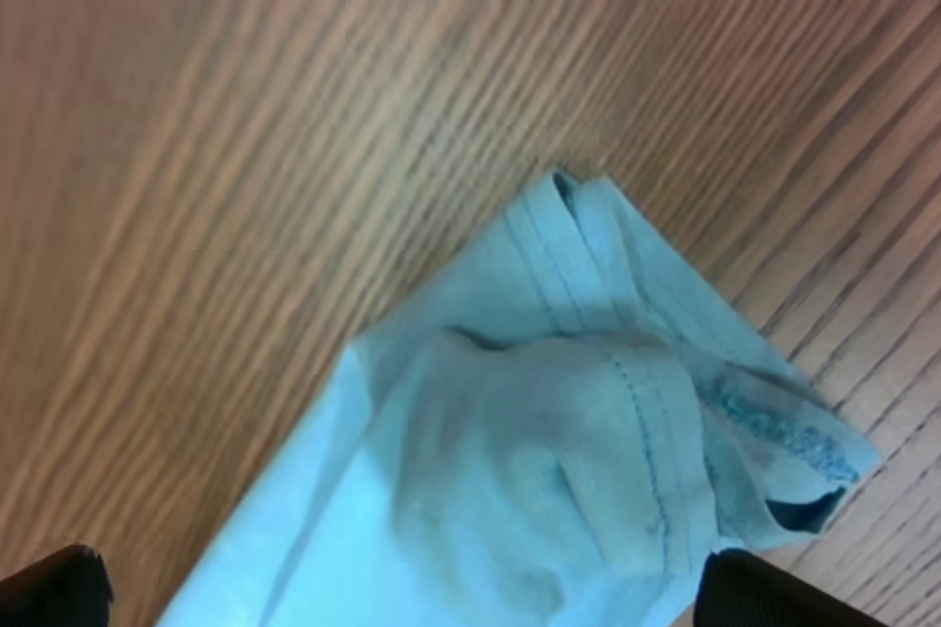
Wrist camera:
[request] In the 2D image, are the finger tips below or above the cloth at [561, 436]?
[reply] Below
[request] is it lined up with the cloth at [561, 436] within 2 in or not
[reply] Yes
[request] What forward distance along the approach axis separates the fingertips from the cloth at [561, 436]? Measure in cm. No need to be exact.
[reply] Around 6 cm
